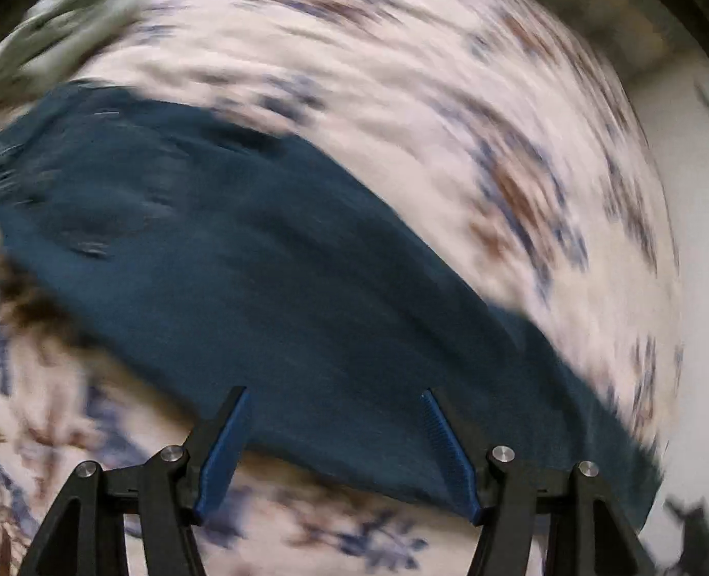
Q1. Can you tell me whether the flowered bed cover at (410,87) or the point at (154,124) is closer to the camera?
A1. the point at (154,124)

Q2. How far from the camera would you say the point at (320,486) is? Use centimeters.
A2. about 15.4 cm

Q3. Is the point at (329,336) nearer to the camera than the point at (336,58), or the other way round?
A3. the point at (329,336)

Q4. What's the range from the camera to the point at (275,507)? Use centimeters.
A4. about 14.2 cm

